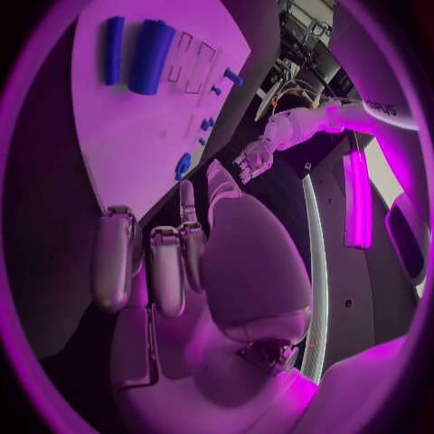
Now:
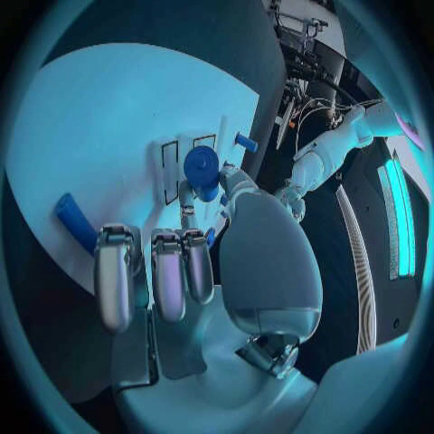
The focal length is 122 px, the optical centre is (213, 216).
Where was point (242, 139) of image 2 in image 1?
[231, 74]
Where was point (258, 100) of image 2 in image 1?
[249, 54]
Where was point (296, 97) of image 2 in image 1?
[284, 79]
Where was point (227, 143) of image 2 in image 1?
[219, 70]
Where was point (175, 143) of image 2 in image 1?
[190, 37]
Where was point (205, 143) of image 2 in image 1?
[207, 52]
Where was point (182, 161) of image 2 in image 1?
[189, 53]
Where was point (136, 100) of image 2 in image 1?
out of view
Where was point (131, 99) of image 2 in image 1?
out of view
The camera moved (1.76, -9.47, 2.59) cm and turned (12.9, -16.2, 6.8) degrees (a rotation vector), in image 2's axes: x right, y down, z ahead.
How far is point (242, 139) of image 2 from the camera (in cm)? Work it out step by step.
In image 1: (231, 74)
Lens distortion: too large to triangulate
Depth ≈ 20.7 cm
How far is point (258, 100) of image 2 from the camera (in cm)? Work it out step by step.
In image 1: (249, 54)
Lens distortion: too large to triangulate
Depth ≈ 24.2 cm
